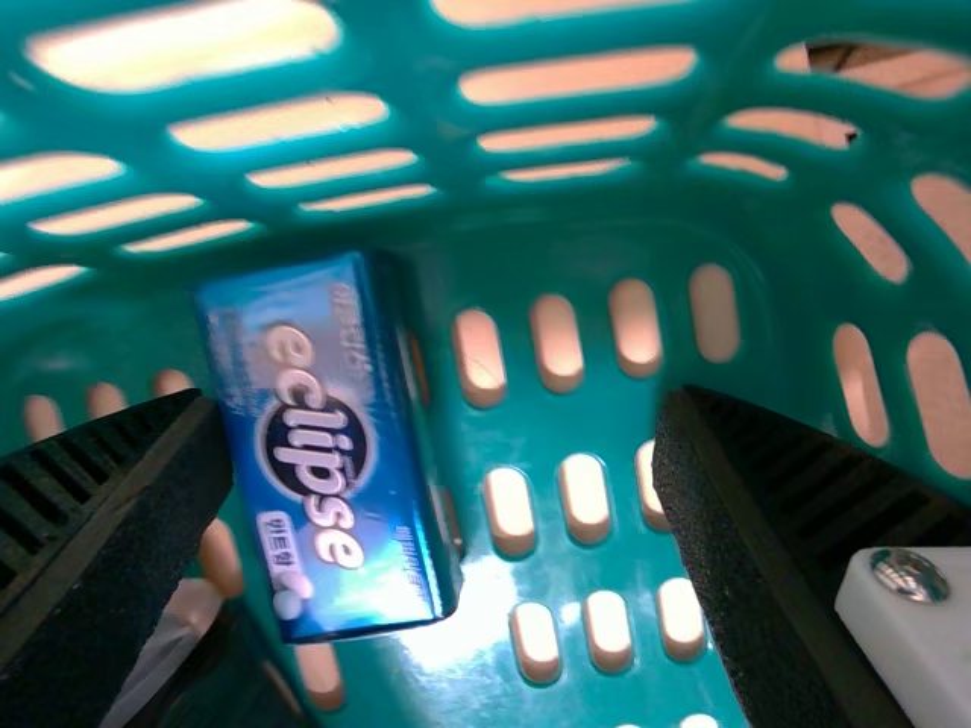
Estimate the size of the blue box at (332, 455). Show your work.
Real size ≈ 7.6 cm
Edge pixels: (290, 269), (372, 631)
Size in the image = √((372 − 290)² + (631 − 269)²) = 371 px
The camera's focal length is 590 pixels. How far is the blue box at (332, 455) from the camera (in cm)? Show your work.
Depth = focal length × real size ÷ size in the image = 590 × 7.6 ÷ 371 = 12.1 cm
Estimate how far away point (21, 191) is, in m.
0.075
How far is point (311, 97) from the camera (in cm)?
6.3
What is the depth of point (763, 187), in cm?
10.5
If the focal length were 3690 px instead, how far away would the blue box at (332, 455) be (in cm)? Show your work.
Depth = focal length × real size ÷ size in the image = 3690 × 7.6 ÷ 371 = 75.6 cm
